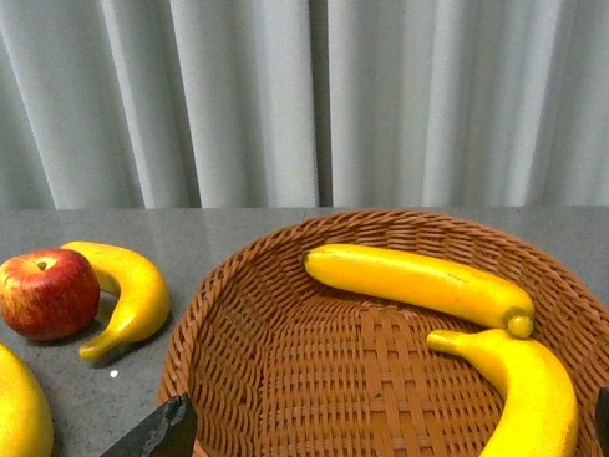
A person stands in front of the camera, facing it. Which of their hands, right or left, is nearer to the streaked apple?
right
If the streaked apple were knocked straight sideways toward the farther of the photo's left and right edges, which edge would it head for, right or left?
right
